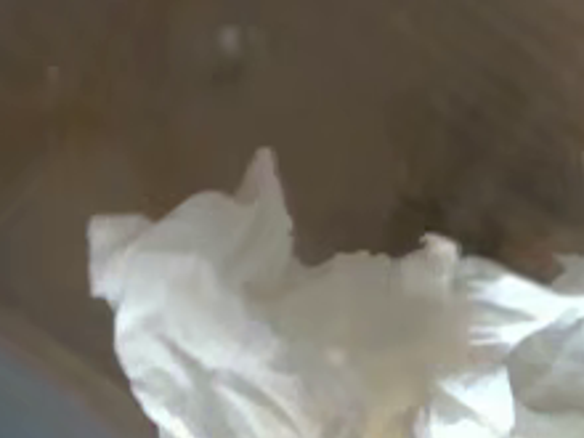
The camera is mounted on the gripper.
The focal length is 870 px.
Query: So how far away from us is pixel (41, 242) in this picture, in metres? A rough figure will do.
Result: around 0.20 metres
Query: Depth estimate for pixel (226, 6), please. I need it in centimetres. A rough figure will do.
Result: around 18 centimetres
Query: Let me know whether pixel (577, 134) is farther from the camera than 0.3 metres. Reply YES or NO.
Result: NO
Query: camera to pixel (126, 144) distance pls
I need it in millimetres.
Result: around 190 millimetres
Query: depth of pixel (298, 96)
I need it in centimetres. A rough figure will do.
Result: around 18 centimetres
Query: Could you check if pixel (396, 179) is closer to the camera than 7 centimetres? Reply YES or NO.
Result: NO
